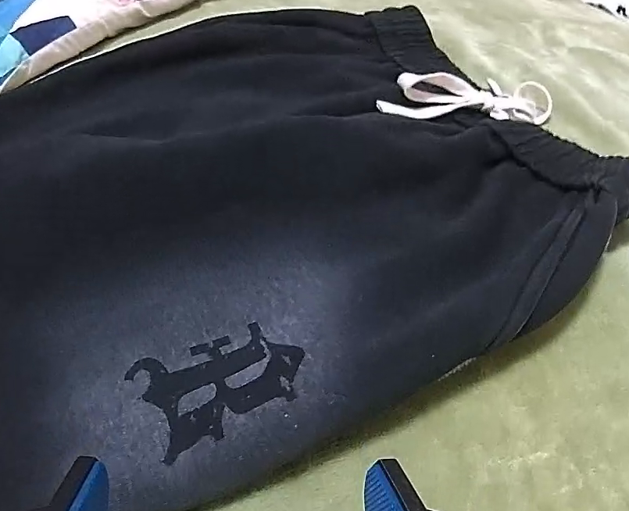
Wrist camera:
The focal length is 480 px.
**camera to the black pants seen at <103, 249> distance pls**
22.9 cm.

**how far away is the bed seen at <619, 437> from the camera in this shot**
16.6 cm.

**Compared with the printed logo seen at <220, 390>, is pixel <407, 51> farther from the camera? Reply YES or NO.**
YES.

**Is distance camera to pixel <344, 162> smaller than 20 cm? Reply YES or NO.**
NO.

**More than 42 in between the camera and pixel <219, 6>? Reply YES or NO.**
NO.

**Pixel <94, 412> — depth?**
17.6 cm.

